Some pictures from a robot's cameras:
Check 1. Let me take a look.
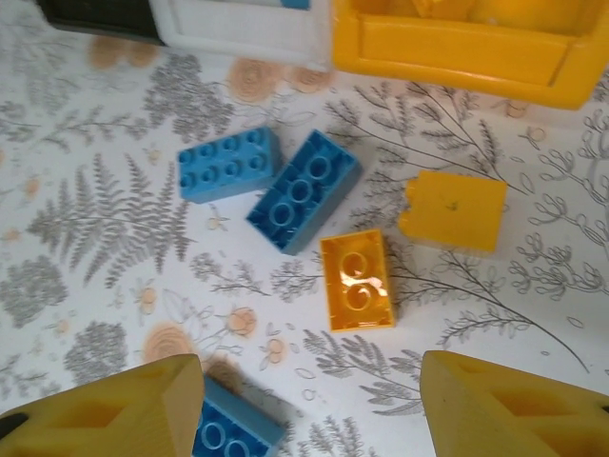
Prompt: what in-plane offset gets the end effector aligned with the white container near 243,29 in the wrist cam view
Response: Move 3.7 cm to the left and 8.6 cm up.

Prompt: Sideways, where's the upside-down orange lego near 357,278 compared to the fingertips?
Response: Just about 2.5 cm to the right.

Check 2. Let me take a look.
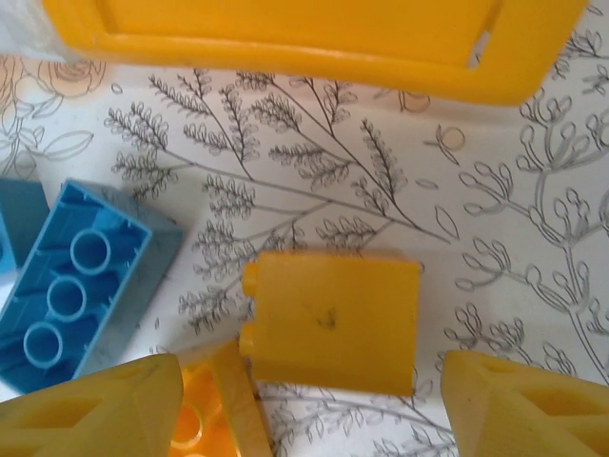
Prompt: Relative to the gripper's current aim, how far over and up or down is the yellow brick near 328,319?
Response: Slide 0.4 cm to the right and 1.5 cm up.

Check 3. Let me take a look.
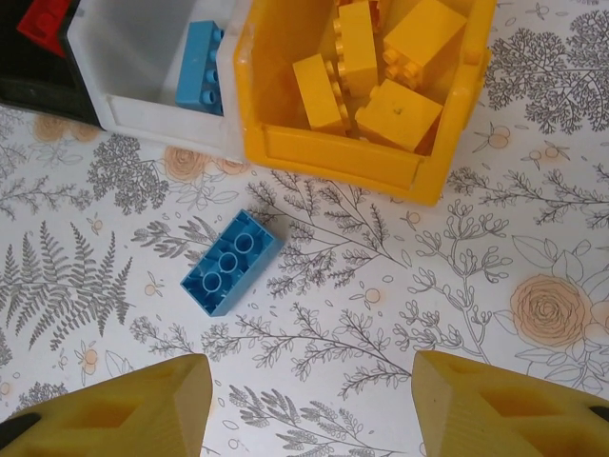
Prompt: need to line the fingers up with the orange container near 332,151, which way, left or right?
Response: Should be right.

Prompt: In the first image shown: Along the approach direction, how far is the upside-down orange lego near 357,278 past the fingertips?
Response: 9.0 cm ahead.

